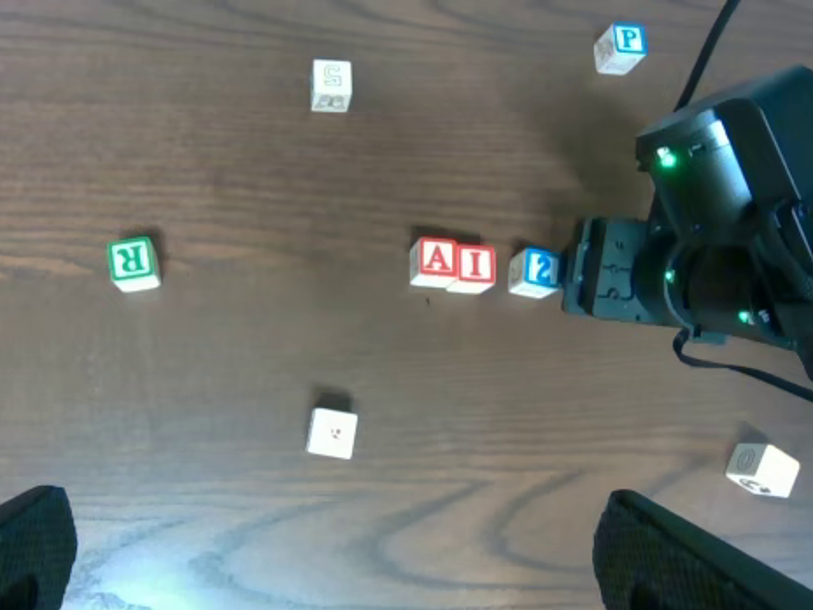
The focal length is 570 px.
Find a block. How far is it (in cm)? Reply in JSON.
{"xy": [764, 467], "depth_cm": 43.1}
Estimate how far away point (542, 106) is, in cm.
50.7
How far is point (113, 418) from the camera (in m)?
0.409
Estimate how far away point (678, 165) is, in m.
0.258
